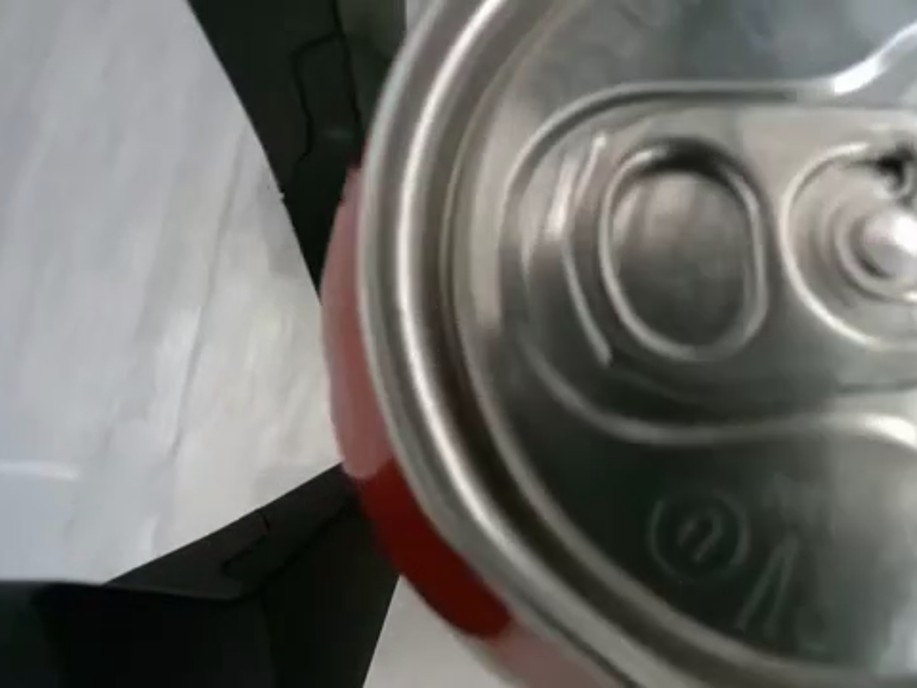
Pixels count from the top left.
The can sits 50 mm from the gripper's fingertips.
